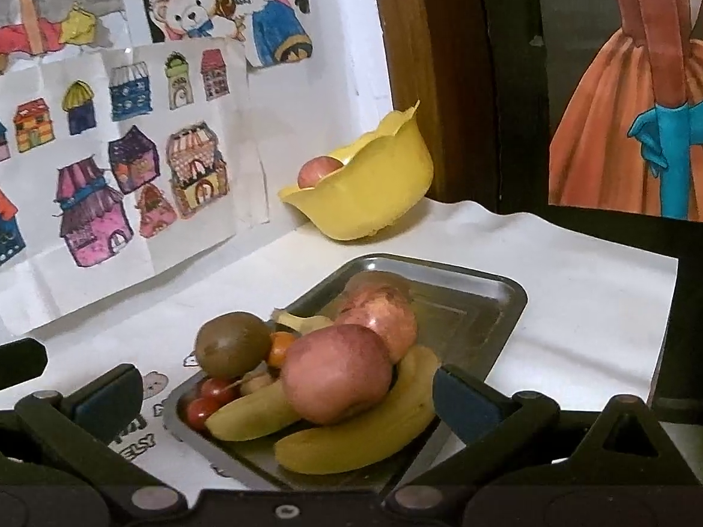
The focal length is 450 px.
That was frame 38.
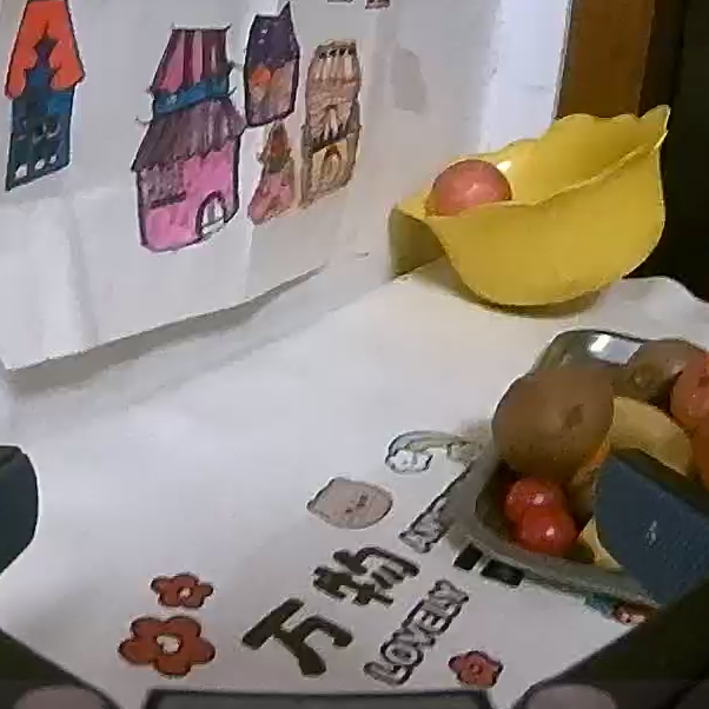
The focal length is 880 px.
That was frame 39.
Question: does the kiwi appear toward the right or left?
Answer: Right

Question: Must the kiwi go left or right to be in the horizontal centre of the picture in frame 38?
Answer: Right

